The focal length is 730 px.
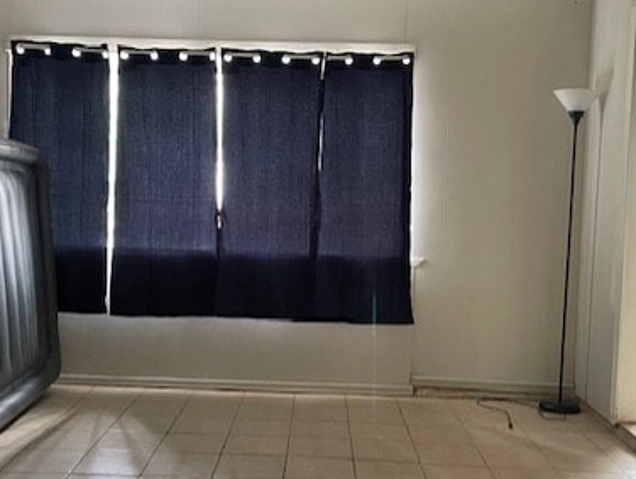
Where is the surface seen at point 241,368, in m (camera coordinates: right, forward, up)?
(-0.49, 4.64, -0.82)

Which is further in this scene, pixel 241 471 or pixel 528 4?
pixel 528 4

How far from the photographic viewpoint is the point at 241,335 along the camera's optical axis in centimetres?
462

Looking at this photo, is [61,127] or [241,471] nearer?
[241,471]

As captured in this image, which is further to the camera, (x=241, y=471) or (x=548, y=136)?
(x=548, y=136)

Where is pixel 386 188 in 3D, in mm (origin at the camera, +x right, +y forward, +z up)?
(419, 4526, 311)

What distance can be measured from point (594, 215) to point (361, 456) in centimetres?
208

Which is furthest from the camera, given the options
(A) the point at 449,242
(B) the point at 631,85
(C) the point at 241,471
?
(A) the point at 449,242

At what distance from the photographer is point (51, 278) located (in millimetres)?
4257

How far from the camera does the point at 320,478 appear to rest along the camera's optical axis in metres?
3.24

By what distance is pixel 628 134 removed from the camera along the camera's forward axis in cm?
395

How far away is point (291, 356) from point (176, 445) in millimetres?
1216

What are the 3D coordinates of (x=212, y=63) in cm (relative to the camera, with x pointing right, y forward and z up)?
(-66, 452, 109)

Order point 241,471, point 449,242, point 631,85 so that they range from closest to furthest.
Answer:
1. point 241,471
2. point 631,85
3. point 449,242

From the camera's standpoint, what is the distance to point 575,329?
463 centimetres

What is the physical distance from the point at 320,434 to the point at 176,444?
756 mm

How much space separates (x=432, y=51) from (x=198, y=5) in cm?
148

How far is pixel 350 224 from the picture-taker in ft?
14.9

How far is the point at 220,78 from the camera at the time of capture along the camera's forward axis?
4527 millimetres

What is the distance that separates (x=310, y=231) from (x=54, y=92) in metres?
1.80

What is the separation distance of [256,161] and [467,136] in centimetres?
133

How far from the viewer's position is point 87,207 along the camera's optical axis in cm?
452

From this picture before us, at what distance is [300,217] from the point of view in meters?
4.53
